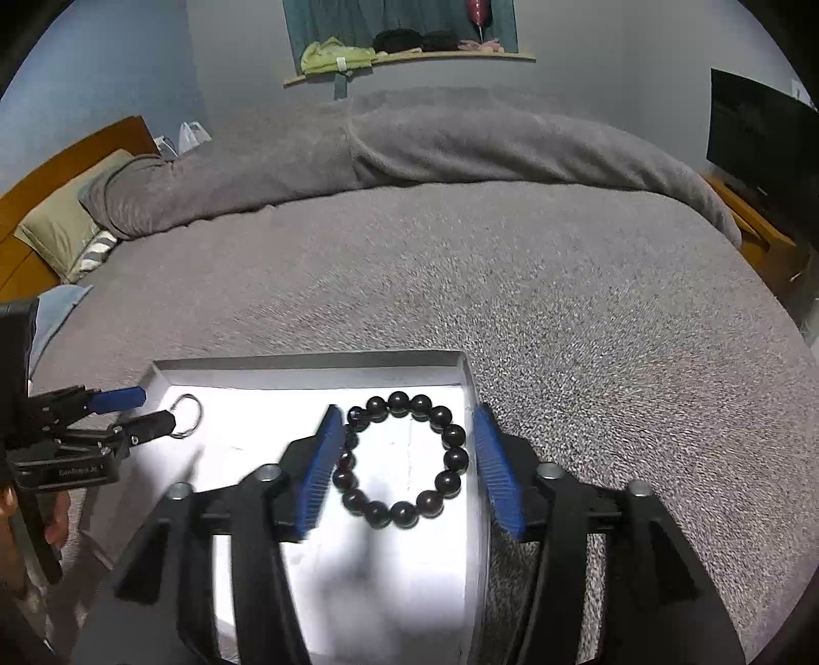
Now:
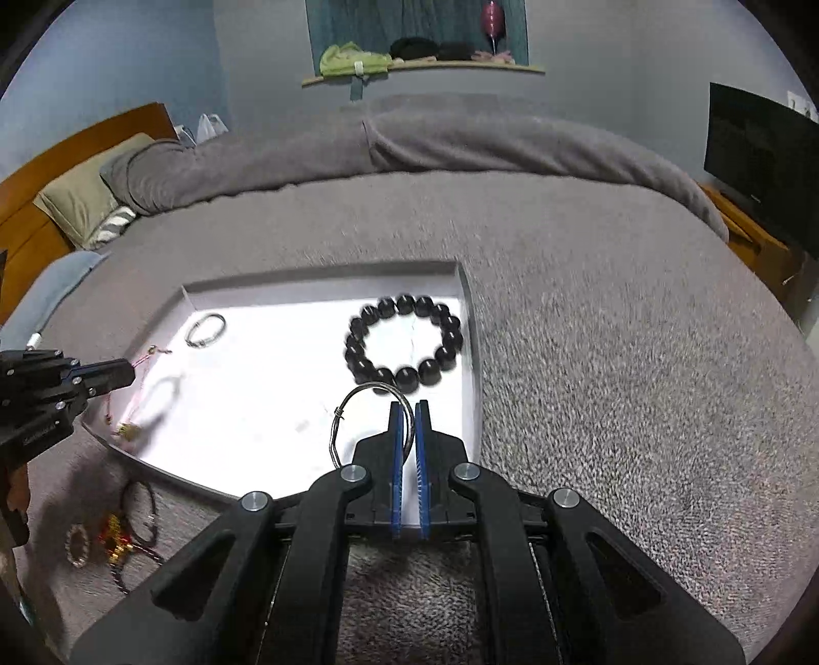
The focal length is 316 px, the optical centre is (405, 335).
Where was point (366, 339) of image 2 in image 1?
[356, 450]
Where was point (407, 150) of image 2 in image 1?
[395, 162]
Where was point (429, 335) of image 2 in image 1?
[428, 447]
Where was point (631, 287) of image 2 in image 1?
[657, 349]
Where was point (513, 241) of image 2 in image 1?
[523, 289]
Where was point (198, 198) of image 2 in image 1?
[176, 222]
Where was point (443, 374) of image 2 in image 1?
[446, 502]
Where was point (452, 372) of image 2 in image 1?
[456, 498]
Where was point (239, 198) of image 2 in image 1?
[217, 222]
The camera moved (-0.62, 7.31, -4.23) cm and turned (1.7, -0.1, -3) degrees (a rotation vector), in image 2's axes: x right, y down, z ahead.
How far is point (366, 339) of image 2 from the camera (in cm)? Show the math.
Match in image 1: (356, 450)
Lens distortion: small
With the camera's turn undone = (356, 450) rotated by (-1.7, 0.1, 3) degrees = (350, 458)
Shift in y = 458 - 339 = 119 px
Pixels from centre = 458 - 335 = 123 px
Depth = (focal length · move down - pixels from centre · move ahead) / shift = (316 · 7.31 - 123 · (-4.23)) / 119 = (2309.96 - (-520.29)) / 119 = 2830.25 / 119 = 23.8 cm
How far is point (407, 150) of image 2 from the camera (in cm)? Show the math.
Match in image 1: (395, 162)
Lens distortion: too large to triangulate
Estimated depth ≈ 53.8 cm
